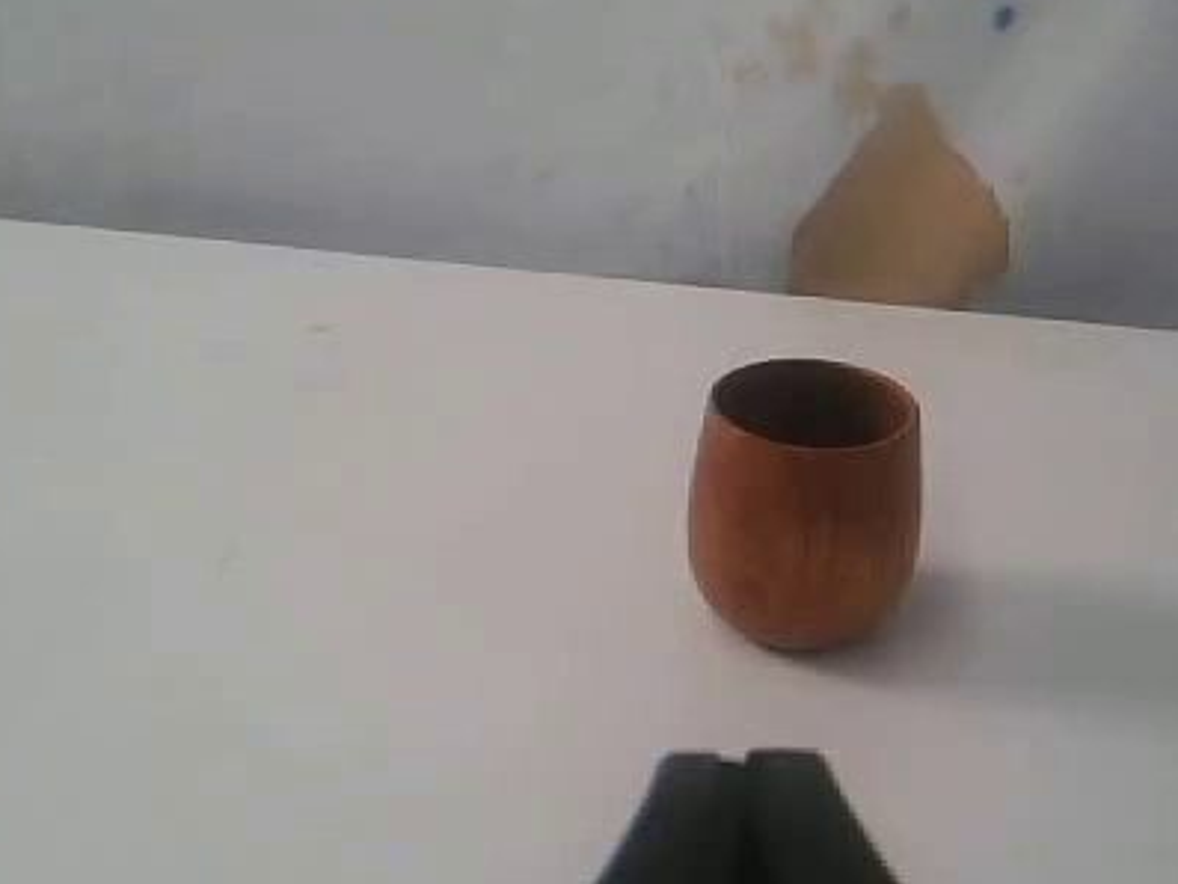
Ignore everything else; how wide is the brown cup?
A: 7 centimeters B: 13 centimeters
A
